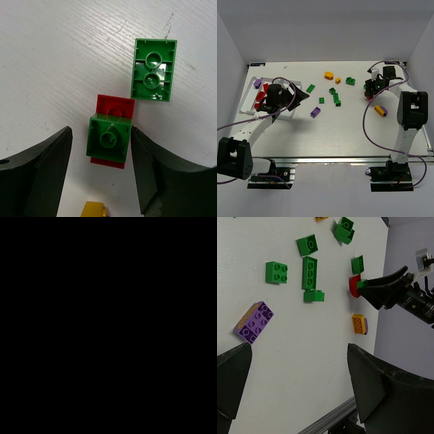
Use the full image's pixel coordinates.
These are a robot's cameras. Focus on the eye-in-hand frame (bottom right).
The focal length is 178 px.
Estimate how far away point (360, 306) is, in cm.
60.1
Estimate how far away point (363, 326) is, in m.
0.558
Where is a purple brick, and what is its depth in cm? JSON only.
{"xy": [255, 322], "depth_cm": 27.0}
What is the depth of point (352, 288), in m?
0.516
